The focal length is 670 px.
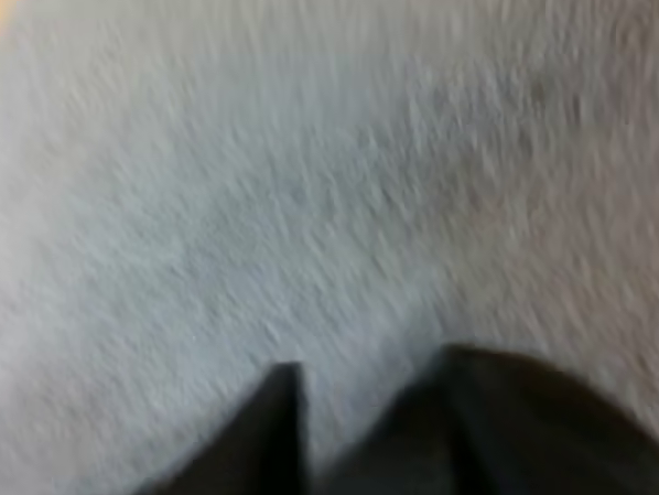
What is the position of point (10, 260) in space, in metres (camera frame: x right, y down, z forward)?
(-0.155, 0.007, 0.332)

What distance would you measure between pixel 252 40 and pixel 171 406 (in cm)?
14.5

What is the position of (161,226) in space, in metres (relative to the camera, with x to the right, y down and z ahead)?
(-0.067, -0.008, 0.272)

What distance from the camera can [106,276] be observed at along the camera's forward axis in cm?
29.1

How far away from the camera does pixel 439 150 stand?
20.2cm

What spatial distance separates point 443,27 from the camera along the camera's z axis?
0.660ft

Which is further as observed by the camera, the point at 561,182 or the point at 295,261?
the point at 295,261

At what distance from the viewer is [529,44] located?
0.612ft

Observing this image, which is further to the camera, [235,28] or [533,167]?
[235,28]

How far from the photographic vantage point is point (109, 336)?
29.1 cm

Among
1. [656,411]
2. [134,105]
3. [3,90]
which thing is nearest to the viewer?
[656,411]

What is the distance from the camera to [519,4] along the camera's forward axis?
0.188m

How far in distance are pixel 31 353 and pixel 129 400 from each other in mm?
72

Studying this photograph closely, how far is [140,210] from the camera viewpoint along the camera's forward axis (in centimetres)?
27.8

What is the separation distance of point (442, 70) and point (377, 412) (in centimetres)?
11.1

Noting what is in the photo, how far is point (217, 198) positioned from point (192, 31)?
0.214ft

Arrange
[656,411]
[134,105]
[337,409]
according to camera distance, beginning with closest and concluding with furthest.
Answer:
[656,411] < [337,409] < [134,105]

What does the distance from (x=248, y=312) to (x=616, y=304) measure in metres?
0.127

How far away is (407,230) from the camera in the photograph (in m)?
0.208

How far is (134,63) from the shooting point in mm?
279

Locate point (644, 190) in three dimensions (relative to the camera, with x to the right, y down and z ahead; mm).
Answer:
(79, -14, 170)

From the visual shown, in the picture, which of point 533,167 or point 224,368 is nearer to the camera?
point 533,167

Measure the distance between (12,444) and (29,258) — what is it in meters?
0.094
